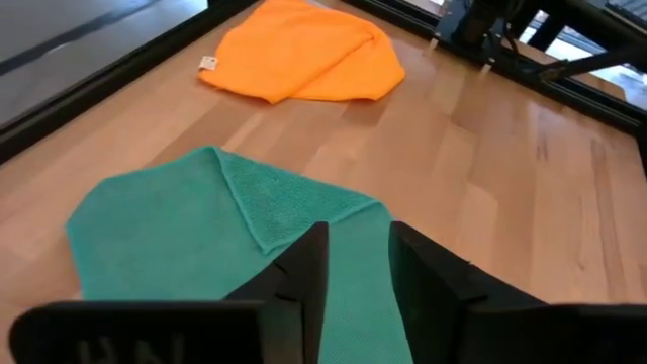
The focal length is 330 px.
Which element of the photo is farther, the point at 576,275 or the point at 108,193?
the point at 576,275

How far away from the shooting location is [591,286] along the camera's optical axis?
1.232 ft

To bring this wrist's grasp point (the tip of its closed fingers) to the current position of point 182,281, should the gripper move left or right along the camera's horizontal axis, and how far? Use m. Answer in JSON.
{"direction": "left", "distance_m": 0.134}

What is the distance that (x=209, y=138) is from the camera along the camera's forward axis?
37.5 centimetres

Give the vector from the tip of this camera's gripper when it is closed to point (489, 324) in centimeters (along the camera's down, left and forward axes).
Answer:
(0.3, -1.6, -5.8)

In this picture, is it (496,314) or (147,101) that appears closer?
(496,314)

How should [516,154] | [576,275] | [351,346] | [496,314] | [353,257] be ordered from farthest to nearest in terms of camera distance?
[516,154], [576,275], [353,257], [351,346], [496,314]

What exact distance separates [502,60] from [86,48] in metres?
0.676

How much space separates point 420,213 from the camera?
0.380 metres

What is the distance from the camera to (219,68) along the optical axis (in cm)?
43.8

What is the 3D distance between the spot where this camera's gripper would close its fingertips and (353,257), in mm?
226

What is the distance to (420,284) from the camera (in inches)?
3.05

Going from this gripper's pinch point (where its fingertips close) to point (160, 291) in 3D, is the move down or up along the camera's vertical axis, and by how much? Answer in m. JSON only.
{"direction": "down", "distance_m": 0.070}

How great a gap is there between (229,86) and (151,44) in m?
0.116

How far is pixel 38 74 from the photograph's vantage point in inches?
14.36

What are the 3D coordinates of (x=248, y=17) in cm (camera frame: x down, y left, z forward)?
(-27.2, 12.7, 52.9)

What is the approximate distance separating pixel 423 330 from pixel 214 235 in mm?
266

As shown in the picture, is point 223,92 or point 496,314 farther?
point 223,92

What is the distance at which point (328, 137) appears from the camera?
0.417m

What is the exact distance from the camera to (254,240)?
1.034 feet

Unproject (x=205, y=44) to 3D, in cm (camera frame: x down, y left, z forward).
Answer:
(-20.2, 17.4, 46.9)

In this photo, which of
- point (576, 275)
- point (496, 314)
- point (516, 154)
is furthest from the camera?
point (516, 154)

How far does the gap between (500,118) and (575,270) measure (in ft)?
0.848

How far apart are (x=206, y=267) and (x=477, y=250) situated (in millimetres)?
289

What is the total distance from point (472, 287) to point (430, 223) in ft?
1.065

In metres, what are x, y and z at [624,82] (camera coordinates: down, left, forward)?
(-0.227, -0.660, 0.718)

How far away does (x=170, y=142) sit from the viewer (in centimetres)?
35.8
